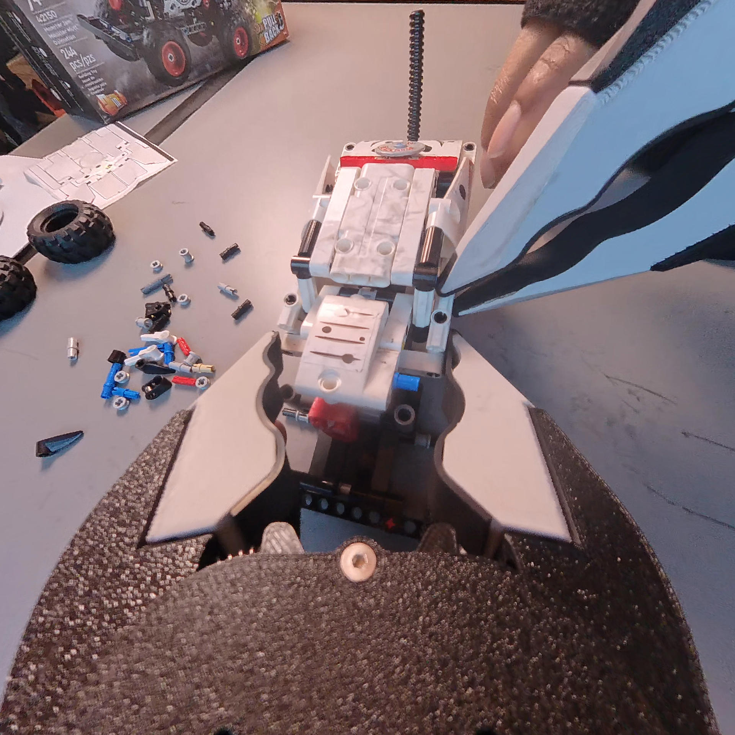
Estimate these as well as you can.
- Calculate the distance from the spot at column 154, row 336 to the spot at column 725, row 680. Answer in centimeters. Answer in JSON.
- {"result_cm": 32}
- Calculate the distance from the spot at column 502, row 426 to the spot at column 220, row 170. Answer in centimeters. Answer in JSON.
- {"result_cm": 35}
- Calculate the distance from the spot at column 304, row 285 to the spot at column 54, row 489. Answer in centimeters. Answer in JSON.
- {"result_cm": 19}
